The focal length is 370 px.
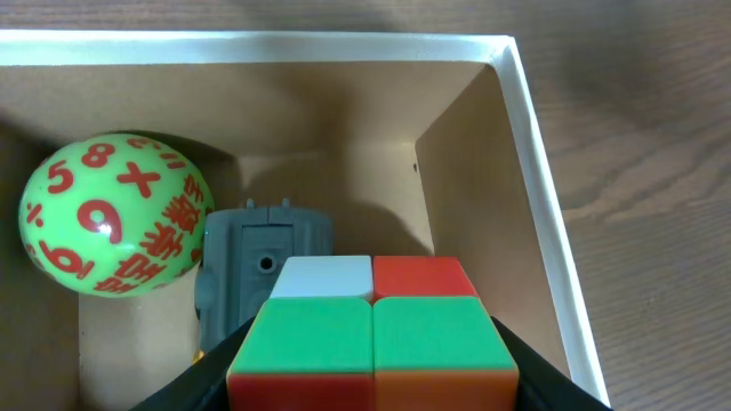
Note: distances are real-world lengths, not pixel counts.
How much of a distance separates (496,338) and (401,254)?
141mm

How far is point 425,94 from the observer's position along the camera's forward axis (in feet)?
0.520

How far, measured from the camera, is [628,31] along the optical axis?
295 mm

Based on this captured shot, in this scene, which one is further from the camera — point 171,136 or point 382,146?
point 382,146

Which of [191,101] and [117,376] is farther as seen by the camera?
[117,376]

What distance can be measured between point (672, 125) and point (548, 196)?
9.66 inches

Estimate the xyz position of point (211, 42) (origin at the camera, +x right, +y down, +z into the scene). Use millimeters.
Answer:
(-47, -49, 111)

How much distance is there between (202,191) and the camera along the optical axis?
0.499 ft

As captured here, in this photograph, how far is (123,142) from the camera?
0.446ft

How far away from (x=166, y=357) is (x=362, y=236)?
0.113m

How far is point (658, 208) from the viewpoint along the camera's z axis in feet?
0.862

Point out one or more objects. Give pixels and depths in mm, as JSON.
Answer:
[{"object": "grey toy", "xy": [265, 257], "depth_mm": 128}, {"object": "colour cube", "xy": [371, 325], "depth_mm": 73}]

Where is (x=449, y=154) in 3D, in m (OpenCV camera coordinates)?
(0.040, -0.026, 0.184)

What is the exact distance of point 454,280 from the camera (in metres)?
0.090

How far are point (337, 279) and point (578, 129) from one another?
0.244 metres

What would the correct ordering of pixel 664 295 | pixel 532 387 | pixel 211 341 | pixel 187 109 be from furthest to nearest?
1. pixel 664 295
2. pixel 187 109
3. pixel 211 341
4. pixel 532 387

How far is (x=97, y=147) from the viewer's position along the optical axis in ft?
0.428

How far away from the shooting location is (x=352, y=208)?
211 mm
